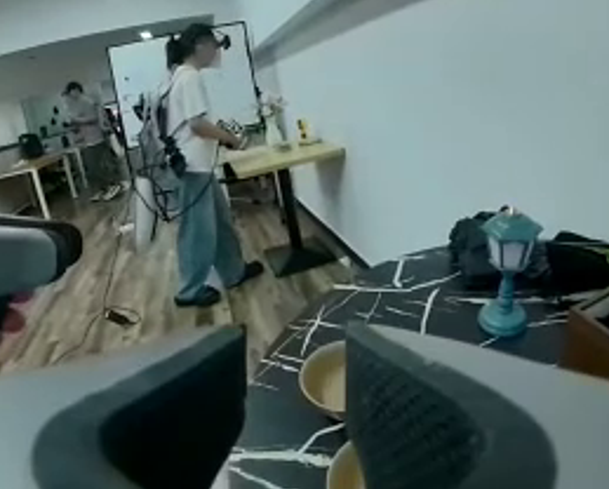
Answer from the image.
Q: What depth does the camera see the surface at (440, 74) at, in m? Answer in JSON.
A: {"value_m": 0.956}
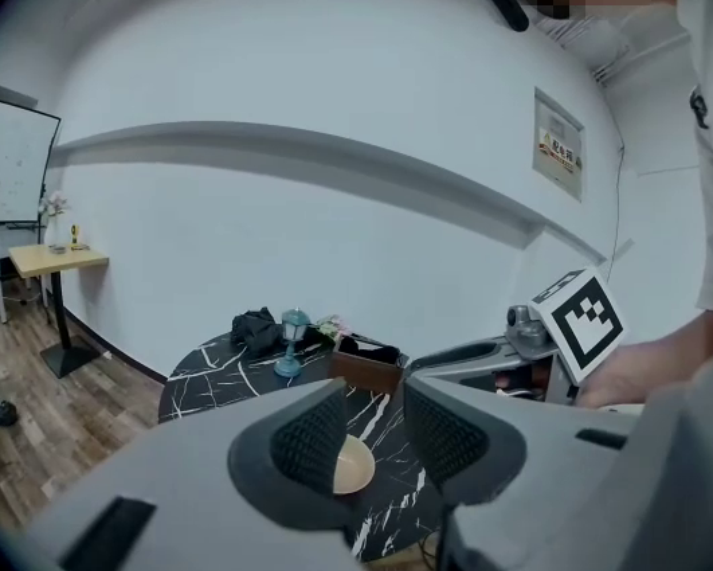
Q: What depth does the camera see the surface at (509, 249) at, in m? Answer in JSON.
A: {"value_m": 0.872}
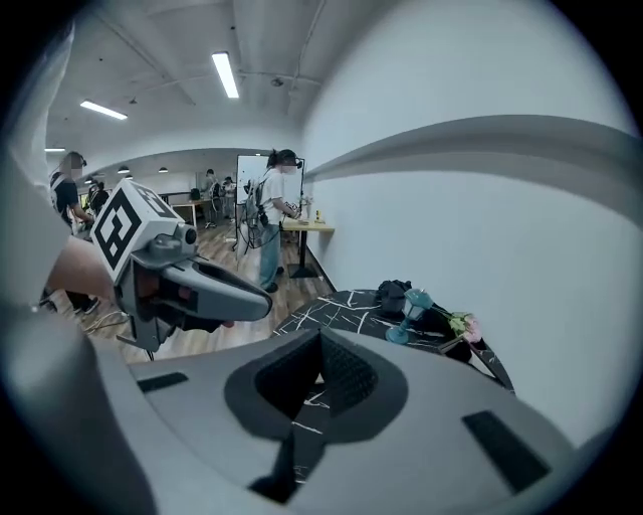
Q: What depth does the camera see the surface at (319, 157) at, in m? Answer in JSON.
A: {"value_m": 1.792}
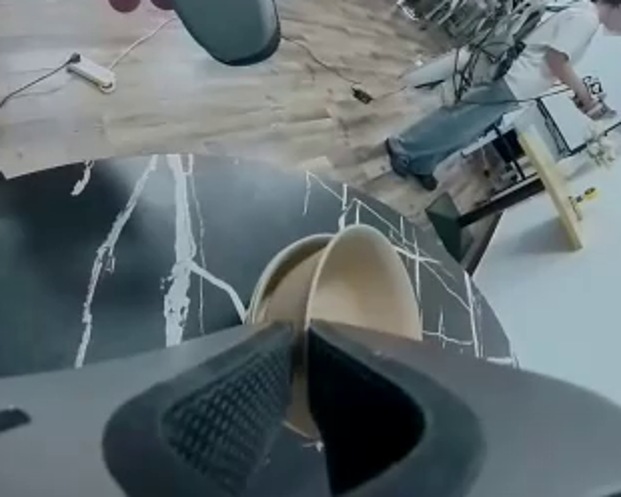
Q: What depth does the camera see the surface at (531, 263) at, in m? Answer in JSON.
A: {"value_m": 1.347}
